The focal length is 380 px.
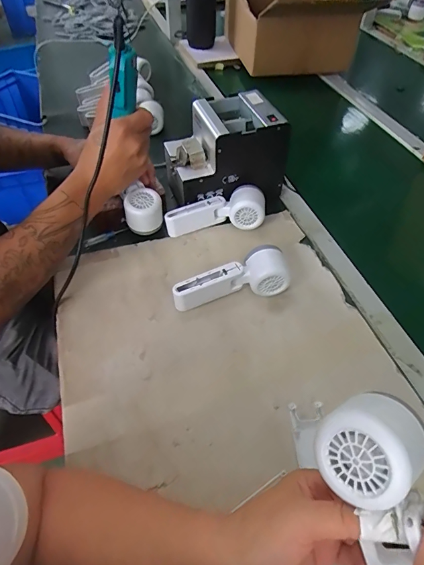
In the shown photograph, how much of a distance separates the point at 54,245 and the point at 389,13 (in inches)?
60.16

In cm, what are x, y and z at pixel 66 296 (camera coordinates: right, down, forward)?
(-20.8, 2.0, 54.5)

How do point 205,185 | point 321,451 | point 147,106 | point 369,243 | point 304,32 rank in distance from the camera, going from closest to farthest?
point 321,451
point 205,185
point 147,106
point 304,32
point 369,243

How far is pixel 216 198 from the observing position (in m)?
0.64

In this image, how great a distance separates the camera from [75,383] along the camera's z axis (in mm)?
460

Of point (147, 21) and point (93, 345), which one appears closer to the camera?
point (93, 345)

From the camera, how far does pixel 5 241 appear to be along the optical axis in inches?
18.02

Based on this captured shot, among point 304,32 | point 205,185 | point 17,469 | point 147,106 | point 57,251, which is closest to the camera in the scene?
point 17,469

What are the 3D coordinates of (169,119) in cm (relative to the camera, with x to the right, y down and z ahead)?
(-13.8, -52.7, 123.5)

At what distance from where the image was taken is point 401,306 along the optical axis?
107.3 centimetres

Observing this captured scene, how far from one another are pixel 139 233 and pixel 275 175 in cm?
24.3

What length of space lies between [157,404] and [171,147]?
44.0cm

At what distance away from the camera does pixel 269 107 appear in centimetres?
61.1

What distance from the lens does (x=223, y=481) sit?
394 mm

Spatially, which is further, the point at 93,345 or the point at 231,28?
the point at 231,28

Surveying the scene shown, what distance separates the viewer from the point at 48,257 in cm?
48.4

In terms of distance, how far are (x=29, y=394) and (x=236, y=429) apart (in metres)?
0.38

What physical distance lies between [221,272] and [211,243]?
110 millimetres

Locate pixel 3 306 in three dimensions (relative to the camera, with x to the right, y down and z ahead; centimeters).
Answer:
(-25.0, 2.9, 45.5)

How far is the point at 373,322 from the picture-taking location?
52.1cm

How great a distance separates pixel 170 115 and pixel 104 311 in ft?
2.96

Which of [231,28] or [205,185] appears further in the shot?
[231,28]

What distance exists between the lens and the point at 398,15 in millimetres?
1372
